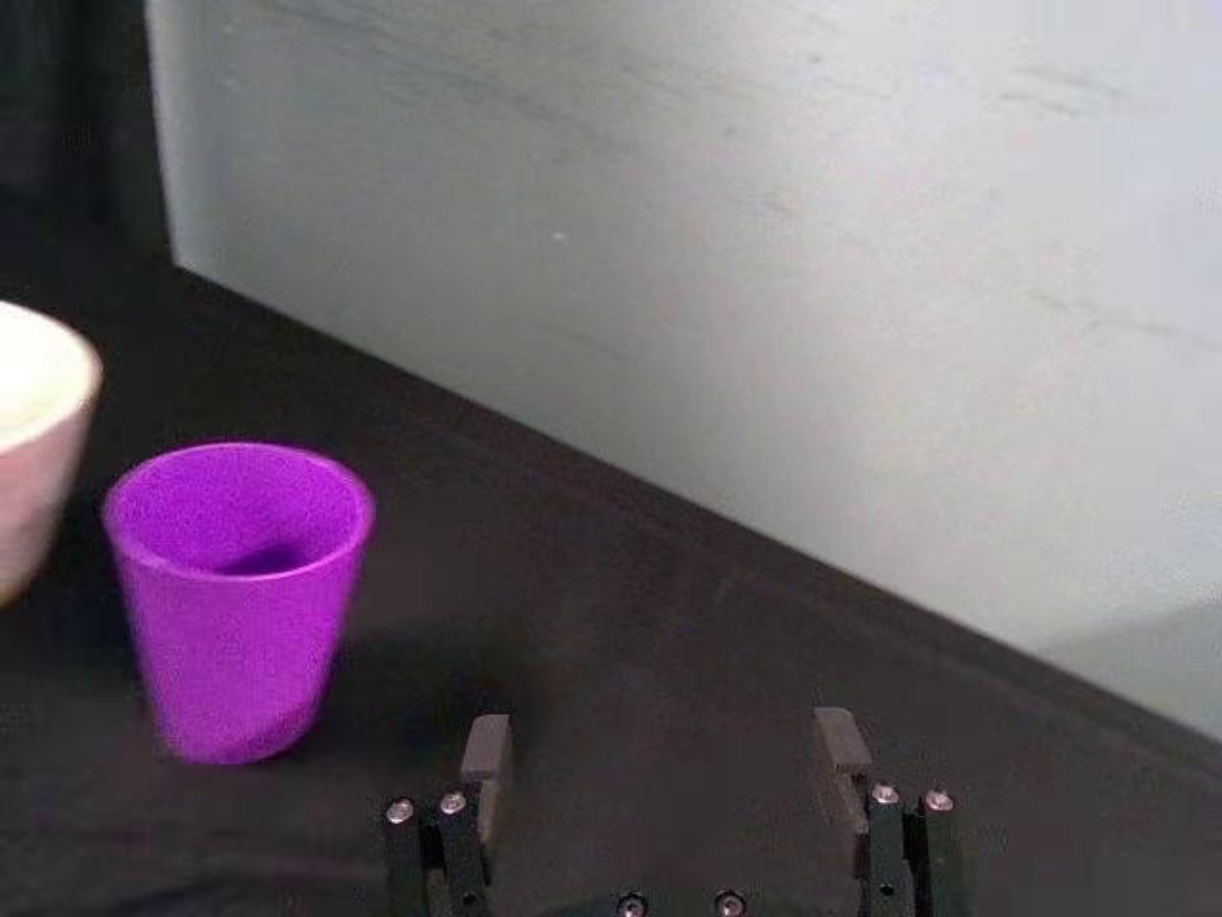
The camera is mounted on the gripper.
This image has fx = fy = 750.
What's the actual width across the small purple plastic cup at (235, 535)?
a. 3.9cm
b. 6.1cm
b.
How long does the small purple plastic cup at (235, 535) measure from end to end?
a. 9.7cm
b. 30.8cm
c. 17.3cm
a.
